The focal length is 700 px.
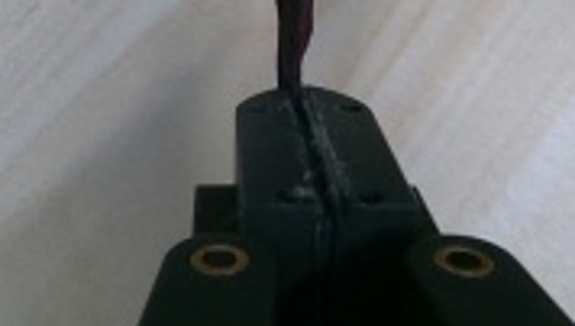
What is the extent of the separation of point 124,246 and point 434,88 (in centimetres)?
6.5

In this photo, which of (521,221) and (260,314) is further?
(521,221)

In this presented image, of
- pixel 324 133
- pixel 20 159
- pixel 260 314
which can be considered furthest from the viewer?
pixel 20 159

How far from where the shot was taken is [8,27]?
0.420ft

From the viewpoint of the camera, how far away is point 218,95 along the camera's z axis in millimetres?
131

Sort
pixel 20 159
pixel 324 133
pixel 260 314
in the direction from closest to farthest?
pixel 260 314
pixel 324 133
pixel 20 159

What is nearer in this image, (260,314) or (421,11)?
(260,314)

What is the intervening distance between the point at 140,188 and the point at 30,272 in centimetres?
2.5

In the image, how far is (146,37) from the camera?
0.130 m

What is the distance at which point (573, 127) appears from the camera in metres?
0.137

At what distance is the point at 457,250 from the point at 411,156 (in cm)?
5.7

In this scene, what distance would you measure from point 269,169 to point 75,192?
5.6 centimetres

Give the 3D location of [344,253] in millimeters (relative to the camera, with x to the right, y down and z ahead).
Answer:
(6, 10, 82)

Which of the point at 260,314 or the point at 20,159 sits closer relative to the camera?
the point at 260,314

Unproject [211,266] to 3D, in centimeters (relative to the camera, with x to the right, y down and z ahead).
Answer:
(-0.8, 1.1, 7.5)

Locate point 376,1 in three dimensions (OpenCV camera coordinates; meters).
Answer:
(0.017, -0.031, 0.134)

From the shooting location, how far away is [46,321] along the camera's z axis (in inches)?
5.08

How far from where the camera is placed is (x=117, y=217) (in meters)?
0.130

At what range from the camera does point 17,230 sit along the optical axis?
12.8cm

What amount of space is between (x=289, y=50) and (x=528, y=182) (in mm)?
52

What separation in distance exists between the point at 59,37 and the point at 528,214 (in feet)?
0.310

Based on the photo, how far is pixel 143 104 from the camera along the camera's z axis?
0.130m

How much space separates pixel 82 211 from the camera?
0.129 m
